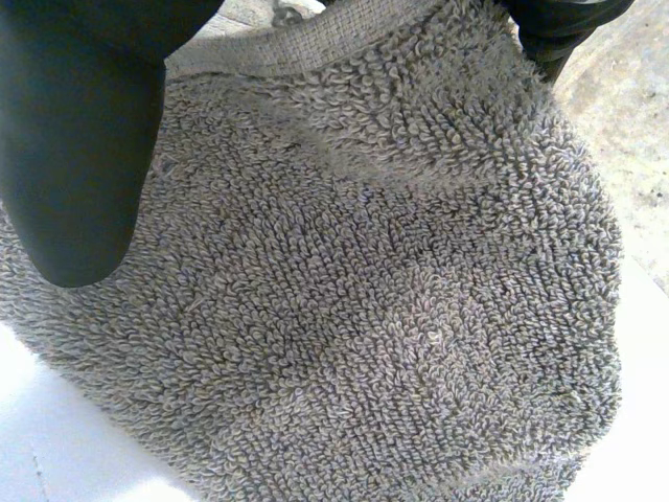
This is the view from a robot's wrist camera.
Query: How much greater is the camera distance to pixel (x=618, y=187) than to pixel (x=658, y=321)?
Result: The gap is 136 mm.
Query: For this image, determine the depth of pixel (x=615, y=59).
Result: About 575 mm.
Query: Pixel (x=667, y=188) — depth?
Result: It's 553 mm away.
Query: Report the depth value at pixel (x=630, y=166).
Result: It's about 578 mm away.
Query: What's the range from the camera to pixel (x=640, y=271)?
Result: Maybe 567 mm.
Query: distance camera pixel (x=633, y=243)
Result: The depth is 586 mm.
